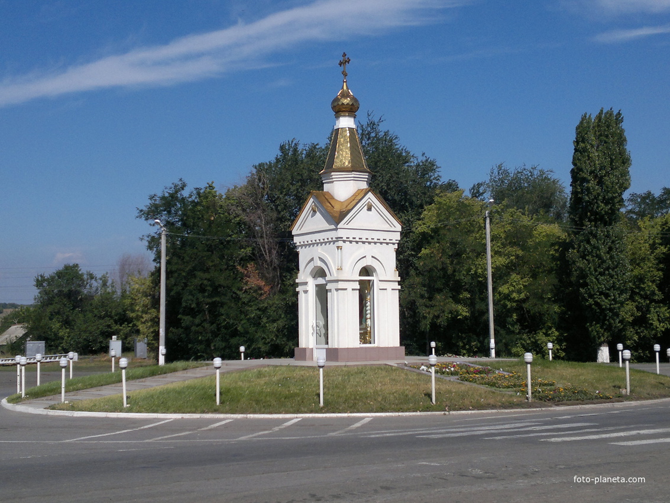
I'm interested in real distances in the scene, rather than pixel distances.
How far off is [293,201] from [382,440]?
3665 centimetres

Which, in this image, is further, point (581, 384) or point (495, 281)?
point (495, 281)

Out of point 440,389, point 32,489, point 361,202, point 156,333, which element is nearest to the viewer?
point 32,489

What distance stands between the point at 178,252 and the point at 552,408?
31804mm

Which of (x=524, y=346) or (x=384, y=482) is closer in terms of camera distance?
(x=384, y=482)

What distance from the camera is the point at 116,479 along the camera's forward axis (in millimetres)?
9609

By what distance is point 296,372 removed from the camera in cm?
2300

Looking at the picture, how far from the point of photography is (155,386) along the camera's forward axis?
22.8 meters

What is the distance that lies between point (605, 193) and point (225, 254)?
23695 millimetres

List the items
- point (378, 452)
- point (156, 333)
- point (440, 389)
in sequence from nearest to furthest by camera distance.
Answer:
point (378, 452) < point (440, 389) < point (156, 333)

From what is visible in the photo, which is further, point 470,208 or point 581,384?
point 470,208

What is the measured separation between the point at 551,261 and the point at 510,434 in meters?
35.7

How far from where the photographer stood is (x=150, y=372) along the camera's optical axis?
24.8 m

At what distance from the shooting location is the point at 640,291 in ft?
152

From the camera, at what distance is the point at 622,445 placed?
1172 centimetres

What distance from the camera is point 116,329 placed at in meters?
72.7

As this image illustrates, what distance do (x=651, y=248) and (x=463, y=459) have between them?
41856mm

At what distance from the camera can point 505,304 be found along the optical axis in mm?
46031

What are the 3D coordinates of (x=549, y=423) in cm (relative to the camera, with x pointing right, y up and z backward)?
(458, -367, -1569)

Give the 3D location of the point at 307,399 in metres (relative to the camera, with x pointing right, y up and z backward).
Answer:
(-0.72, -3.93, -19.55)

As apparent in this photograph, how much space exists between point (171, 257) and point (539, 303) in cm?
2342

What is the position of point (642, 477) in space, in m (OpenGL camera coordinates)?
(3.87, -2.84, -9.25)

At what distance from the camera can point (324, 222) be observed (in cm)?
2702
